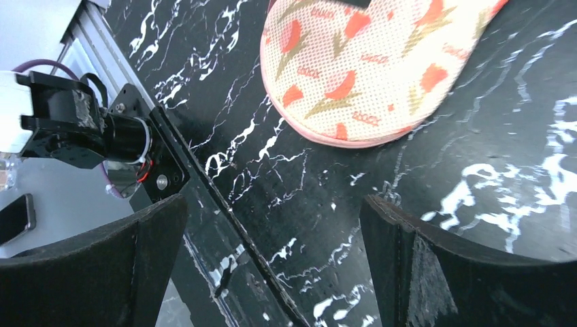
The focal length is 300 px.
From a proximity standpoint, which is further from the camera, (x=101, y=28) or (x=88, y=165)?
(x=101, y=28)

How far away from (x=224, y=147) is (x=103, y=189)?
0.248 meters

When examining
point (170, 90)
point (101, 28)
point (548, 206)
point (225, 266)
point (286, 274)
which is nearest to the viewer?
point (548, 206)

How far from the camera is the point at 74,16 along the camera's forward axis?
0.541 metres

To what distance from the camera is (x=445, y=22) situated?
20.8 centimetres

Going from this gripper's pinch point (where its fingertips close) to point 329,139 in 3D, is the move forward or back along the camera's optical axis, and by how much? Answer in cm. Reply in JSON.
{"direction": "forward", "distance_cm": 9.3}

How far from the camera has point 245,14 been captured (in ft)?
1.153

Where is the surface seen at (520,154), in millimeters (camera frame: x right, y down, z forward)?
(173, -9, 218)

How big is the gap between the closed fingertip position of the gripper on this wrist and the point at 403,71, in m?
0.142

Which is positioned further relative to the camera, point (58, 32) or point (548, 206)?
point (58, 32)

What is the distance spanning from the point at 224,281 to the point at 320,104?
226mm

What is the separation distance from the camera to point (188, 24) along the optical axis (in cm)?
39.7

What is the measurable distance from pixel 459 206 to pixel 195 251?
0.289 metres

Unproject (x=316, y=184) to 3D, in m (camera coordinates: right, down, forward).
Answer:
(0.027, 0.017, 0.293)

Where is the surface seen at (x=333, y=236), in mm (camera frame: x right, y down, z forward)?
(42, 66, 280)

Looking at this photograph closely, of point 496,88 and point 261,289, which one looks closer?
point 496,88

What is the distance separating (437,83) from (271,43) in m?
0.151

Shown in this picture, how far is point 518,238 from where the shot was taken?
0.214 meters

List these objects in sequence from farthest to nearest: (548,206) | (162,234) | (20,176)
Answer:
(20,176), (548,206), (162,234)

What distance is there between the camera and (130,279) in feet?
0.303

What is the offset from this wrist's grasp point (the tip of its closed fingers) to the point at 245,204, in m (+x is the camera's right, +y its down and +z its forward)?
(-0.040, 0.025, 0.181)

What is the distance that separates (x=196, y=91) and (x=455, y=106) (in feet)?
0.965

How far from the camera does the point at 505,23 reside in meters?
0.228

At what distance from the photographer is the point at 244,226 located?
32.8 cm

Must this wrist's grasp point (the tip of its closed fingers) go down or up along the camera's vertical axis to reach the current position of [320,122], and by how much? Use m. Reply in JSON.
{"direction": "up", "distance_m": 0.054}

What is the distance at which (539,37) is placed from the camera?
21.8 centimetres

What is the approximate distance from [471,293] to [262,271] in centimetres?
27.5
